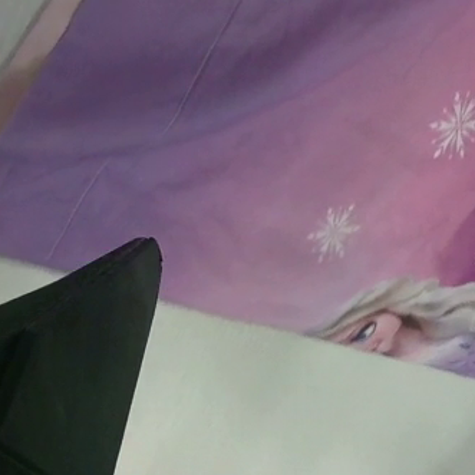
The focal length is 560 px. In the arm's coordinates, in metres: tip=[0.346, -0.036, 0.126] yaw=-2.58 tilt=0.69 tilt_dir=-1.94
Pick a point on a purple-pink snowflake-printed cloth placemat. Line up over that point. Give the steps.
Purple-pink snowflake-printed cloth placemat: pixel (355, 55)
Going straight down, the gripper lands at: (176, 126)
Offset right in the picture: about 0.086 m
Offset up in the picture: about 0.017 m
Picture right, in the arm's axes = (cos(yaw), sin(yaw)) = (cos(-2.58), sin(-2.58)) = (-0.846, -0.533)
Picture up, in the arm's axes = (-sin(yaw), cos(yaw)) = (0.533, -0.846)
Move = offset right * picture right + offset up * picture up = 0.086 * (-0.846, -0.533) + 0.017 * (0.533, -0.846) = (-0.064, -0.060) m
New position = tip + move = (0.346, -0.036) + (-0.064, -0.060) = (0.282, -0.096) m
Length of the move = sqrt((-0.064)^2 + (-0.060)^2) = 0.088 m
Lined up before moving (within 0.02 m)? 0.088 >= 0.02, so no
